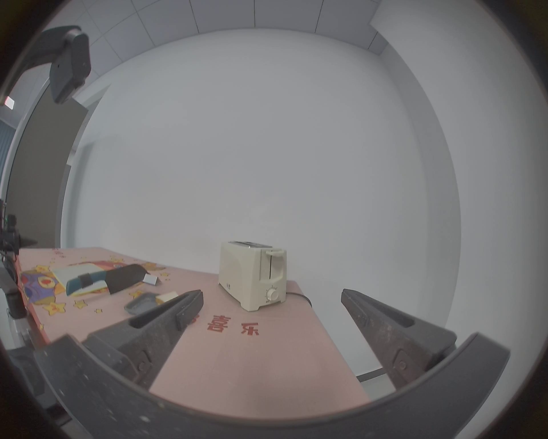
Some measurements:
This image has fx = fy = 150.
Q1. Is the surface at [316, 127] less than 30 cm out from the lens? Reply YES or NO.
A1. NO.

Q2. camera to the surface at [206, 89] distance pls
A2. About 59.0 cm from the camera.

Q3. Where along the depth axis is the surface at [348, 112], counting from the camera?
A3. Roughly 61.4 cm from the viewpoint.

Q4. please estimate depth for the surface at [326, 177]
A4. Depth: 60.2 cm.

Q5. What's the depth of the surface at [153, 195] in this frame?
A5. Depth: 49.8 cm.

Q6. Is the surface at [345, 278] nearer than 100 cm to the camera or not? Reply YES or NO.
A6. YES.

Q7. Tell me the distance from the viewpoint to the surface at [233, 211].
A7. Maybe 60.4 cm.

